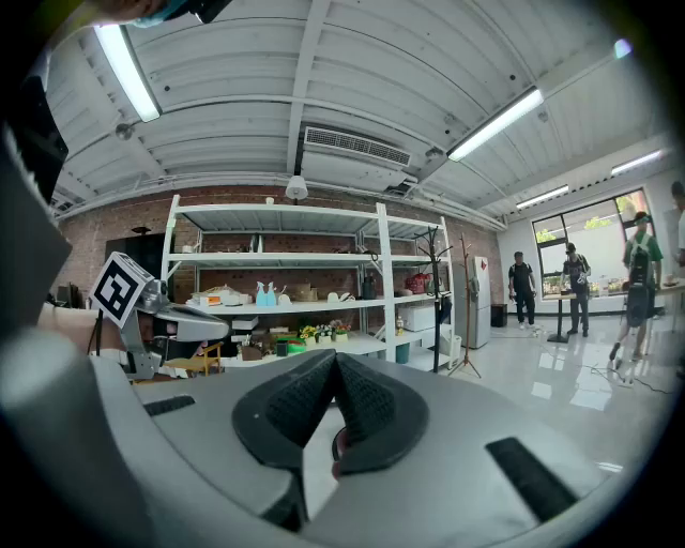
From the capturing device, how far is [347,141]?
4.650ft

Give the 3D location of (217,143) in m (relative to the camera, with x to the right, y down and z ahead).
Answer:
(-1.465, -1.558, 1.349)

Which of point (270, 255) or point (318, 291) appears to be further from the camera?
point (318, 291)

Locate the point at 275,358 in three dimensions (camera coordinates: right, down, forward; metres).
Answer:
(-0.513, 0.678, 1.160)

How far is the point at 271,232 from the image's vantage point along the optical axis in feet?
5.823

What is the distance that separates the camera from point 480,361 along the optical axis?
167.6 cm

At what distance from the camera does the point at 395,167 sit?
179.8cm

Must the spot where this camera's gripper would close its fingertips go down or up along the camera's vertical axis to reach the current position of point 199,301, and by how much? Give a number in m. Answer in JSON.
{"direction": "down", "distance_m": 0.185}

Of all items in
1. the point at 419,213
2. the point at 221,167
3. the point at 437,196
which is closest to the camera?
the point at 221,167

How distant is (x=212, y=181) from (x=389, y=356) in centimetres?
292.1

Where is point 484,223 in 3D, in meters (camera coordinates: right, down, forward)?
(3.673, -1.279, 3.206)

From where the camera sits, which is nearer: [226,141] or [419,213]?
[226,141]

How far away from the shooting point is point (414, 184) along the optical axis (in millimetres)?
2074

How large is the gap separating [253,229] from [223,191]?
76.4 cm

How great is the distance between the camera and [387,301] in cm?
148.1

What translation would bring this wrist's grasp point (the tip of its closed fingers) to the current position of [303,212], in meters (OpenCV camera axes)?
(-0.307, -0.581, 1.226)

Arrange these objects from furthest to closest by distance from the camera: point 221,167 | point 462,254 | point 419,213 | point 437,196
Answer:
1. point 462,254
2. point 419,213
3. point 437,196
4. point 221,167

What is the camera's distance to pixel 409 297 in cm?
156.9

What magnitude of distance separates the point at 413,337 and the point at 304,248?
63.06 inches

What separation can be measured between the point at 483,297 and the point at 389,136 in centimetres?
277.5

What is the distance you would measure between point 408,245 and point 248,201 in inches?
93.29

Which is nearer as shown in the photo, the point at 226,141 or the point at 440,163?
the point at 226,141

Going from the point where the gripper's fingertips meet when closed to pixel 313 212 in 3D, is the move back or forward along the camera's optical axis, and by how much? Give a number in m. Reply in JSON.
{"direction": "forward", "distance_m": 1.245}

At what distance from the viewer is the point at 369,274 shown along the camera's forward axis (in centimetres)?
216.0

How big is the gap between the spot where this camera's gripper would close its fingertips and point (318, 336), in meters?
1.589

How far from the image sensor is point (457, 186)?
2464 millimetres

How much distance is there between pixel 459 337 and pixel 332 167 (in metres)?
2.711
